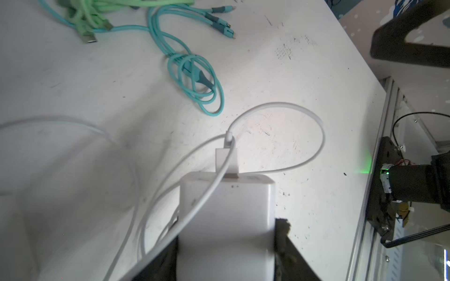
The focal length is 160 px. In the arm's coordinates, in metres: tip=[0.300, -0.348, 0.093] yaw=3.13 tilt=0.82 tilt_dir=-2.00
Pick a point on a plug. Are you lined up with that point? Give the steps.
Plug: pixel (226, 213)
Where the gripper would land if lowered vertically: (222, 228)
Offset right in the picture ~ -0.007 m (as if seen from straight overhead; perspective puts the point's pixel right of the landing spot)
Offset up in the picture ~ 0.011 m
Picture right, in the arm's axes = (cos(yaw), sin(yaw)) = (cos(3.13), sin(3.13)) = (-1.000, 0.012)
Picture up, in the arm's axes = (-sin(yaw), cos(yaw)) = (-0.012, -1.000)
Move = offset right * picture right + offset up * picture up = -0.007 * (-1.000, 0.012) + 0.011 * (-0.012, -1.000) = (0.007, -0.011) m
New position = tip + move = (0.300, -0.348) + (0.007, -0.011) = (0.307, -0.359) m
Length of the move = sqrt(0.007**2 + (-0.011)**2) = 0.013 m
Lined up (within 0.02 m)? 0.013 < 0.02, so yes
